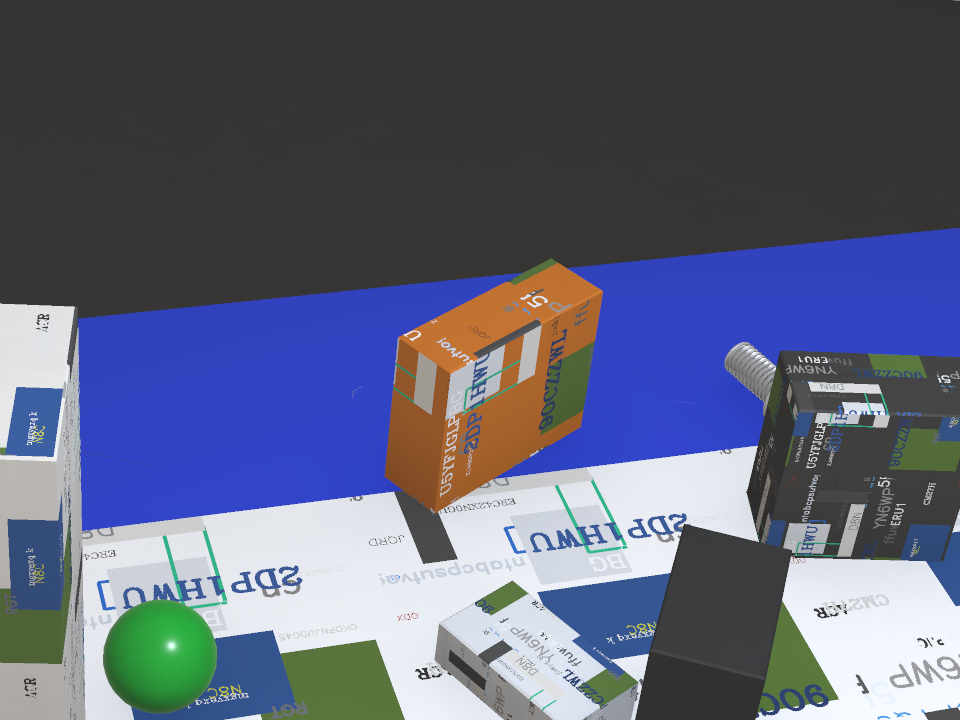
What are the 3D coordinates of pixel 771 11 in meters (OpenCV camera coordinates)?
(0.418, -0.500, 3.056)

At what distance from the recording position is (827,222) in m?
2.627

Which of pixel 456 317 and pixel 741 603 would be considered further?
pixel 456 317

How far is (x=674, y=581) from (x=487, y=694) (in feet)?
0.284

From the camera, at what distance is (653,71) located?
9.459ft

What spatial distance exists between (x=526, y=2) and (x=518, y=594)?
7.511 feet

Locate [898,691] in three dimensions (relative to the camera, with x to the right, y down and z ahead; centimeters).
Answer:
(15.7, 12.5, 80.1)

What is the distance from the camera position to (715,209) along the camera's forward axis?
2.625 m

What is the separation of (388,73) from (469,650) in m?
2.099

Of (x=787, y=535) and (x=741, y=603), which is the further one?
(x=787, y=535)

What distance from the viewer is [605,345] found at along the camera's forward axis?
958 mm

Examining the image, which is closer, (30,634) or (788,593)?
(30,634)

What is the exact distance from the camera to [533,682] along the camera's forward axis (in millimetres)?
757

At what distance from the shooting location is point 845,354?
2.751ft

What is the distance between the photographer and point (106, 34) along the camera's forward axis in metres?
2.815

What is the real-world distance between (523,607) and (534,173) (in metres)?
1.890

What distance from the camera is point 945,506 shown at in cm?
84.3
